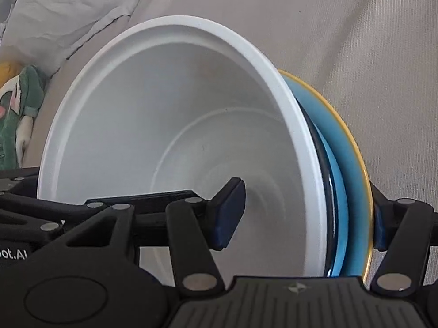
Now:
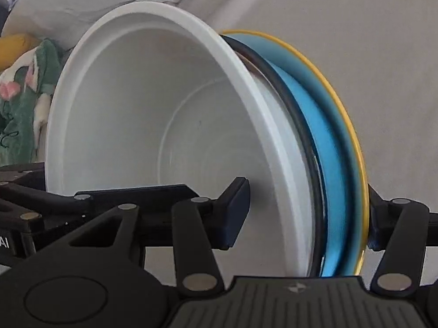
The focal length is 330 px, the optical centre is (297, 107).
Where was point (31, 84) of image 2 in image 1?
[14, 107]
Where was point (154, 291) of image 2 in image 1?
on the gripper
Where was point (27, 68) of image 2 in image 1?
[11, 93]
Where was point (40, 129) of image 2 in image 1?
[23, 149]
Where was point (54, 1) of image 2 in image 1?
[33, 27]
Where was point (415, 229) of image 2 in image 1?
on the gripper
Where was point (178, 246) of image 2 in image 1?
on the gripper
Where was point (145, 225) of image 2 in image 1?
on the gripper
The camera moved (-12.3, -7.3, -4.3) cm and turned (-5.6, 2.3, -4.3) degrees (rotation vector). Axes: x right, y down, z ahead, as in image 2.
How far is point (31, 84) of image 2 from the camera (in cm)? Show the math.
Same point in image 1: (14, 107)
Lens distortion: too large to triangulate
Depth by eye ≈ 78.1 cm
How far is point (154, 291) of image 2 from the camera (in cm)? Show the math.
Same point in image 1: it moves with the camera, so can't triangulate
Depth by eye ≈ 5.0 cm
